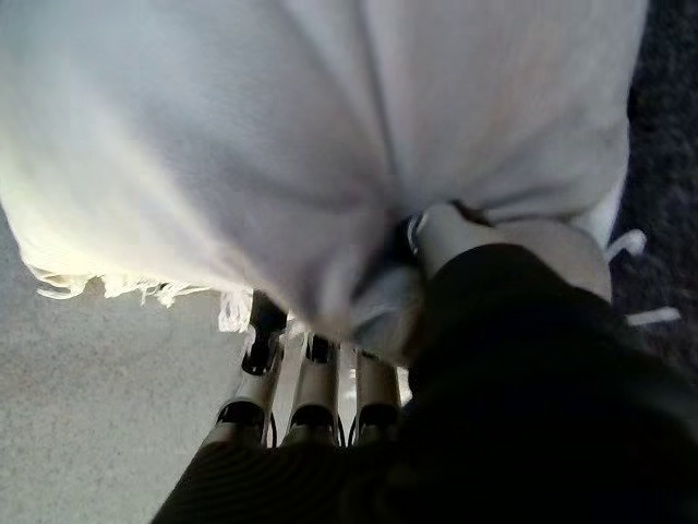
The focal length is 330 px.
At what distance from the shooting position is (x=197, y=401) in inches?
13.39

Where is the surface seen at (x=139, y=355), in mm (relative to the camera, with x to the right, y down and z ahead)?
(-196, 82, 314)

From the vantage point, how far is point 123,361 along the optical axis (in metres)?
0.309

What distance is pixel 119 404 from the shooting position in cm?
31.0

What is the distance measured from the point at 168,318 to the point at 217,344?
5.3 cm

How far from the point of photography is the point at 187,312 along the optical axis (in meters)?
0.328

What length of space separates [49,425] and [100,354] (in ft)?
0.231

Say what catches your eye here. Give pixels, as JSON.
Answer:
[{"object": "cushion", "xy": [274, 142]}]

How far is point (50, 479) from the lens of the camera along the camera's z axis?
291 millimetres

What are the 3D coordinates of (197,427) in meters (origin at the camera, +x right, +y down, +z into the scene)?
(-0.154, 0.163, 0.342)

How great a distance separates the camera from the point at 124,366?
1.016ft

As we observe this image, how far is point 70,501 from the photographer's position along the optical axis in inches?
11.73

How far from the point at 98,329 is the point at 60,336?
0.091 ft

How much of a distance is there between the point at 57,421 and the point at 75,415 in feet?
0.045

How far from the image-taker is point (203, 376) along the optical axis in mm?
340
